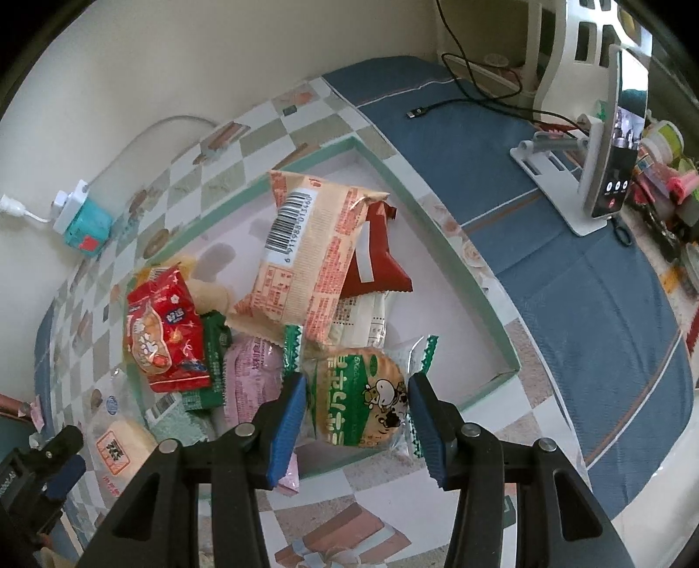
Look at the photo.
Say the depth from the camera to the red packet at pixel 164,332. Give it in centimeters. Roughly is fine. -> 15 centimeters.
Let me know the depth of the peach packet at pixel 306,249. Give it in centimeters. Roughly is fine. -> 12 centimeters.
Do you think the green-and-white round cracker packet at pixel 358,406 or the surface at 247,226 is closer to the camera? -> The green-and-white round cracker packet at pixel 358,406.
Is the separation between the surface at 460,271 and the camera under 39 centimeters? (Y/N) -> Y.
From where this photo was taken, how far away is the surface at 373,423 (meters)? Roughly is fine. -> 0.12 meters.
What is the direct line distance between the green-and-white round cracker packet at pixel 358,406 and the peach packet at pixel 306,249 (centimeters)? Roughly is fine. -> 8 centimeters.
